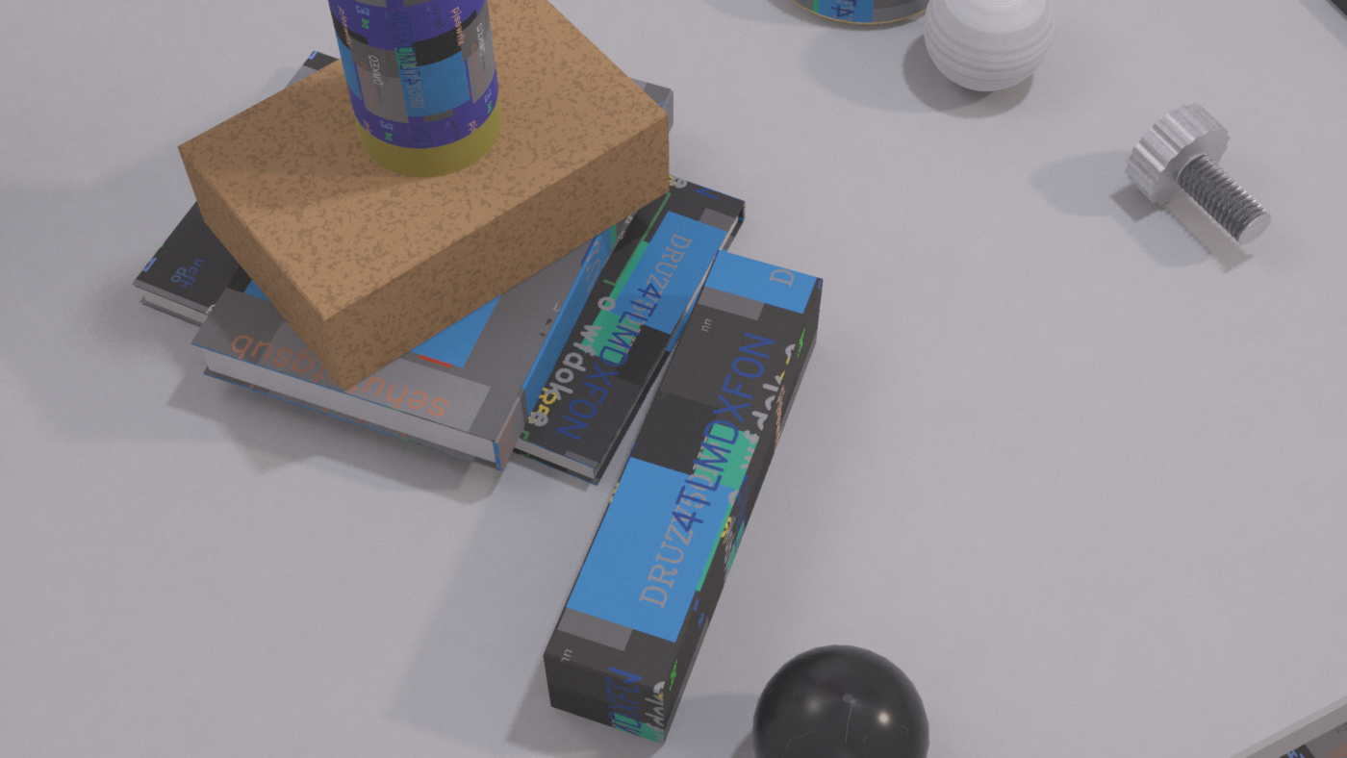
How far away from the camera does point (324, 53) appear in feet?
2.419

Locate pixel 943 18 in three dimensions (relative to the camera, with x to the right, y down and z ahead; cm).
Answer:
(10.6, -14.2, 69.3)

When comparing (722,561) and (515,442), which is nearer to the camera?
(722,561)

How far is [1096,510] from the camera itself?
0.615m

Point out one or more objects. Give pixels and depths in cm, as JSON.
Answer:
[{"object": "box", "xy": [684, 499], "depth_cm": 57.1}]

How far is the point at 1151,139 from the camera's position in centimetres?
66.7

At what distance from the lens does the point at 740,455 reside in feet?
1.902

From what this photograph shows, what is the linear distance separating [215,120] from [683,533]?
11.38 inches

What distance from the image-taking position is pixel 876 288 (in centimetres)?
66.9

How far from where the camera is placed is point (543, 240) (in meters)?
0.621

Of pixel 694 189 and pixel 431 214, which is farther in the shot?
pixel 694 189

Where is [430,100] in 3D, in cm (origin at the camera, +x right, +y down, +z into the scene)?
(-7.9, -9.0, 57.0)

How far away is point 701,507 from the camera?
569 mm

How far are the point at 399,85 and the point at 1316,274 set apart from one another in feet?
1.164

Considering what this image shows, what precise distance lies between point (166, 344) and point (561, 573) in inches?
7.02

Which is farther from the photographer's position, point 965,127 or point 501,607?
point 965,127

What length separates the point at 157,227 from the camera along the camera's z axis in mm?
686

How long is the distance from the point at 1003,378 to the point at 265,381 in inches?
10.52
